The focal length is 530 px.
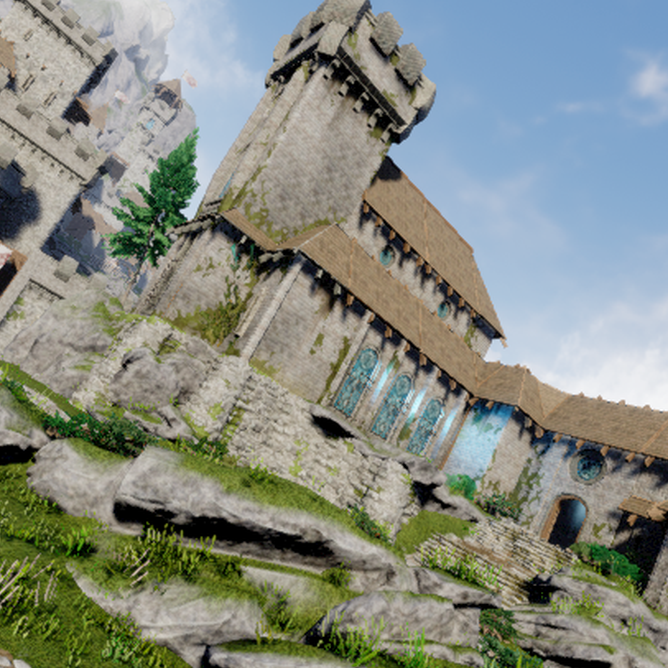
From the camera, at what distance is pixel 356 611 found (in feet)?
32.8

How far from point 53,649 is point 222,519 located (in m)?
4.45

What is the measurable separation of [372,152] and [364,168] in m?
1.13

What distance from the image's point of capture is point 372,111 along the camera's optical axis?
1195 inches

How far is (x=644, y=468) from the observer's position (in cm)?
2694

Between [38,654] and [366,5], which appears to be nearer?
[38,654]

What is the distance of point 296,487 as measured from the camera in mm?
13482

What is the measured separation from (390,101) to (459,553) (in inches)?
941

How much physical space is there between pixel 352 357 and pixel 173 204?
1780 cm

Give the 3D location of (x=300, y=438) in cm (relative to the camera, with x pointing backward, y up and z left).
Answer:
(-2422, -486, 160)

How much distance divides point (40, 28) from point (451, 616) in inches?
2948

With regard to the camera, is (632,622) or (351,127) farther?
(351,127)

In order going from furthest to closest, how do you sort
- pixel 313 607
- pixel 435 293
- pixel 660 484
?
pixel 435 293, pixel 660 484, pixel 313 607

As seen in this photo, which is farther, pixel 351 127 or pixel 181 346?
pixel 351 127

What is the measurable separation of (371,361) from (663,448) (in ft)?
49.4

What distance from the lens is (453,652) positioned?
10.6 m

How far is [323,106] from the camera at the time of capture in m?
28.4

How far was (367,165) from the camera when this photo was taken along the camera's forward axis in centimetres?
3047

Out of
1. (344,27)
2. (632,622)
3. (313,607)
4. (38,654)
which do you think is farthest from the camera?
(344,27)

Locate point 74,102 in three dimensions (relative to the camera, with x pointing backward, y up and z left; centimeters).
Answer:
(-6530, 2883, 3246)

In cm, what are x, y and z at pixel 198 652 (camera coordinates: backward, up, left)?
(-1012, -631, 270)

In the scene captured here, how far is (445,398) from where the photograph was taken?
1237 inches

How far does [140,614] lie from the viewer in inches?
402
